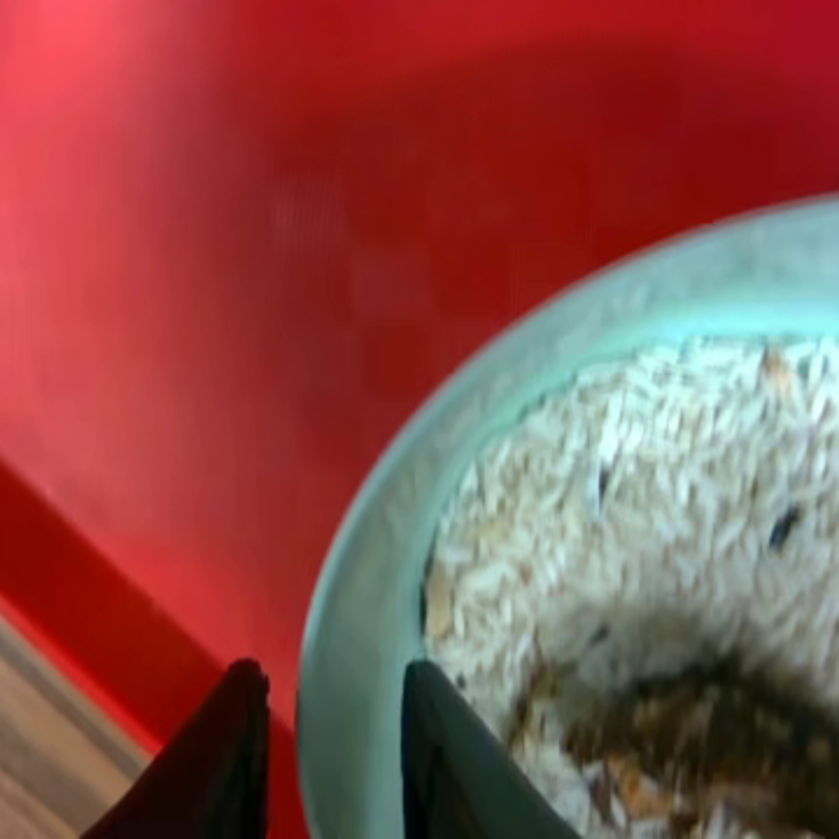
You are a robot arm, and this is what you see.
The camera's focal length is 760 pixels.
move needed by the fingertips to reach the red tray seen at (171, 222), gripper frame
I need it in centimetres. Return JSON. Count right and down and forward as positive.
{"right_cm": -2.8, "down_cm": -4.8, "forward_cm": 6.0}
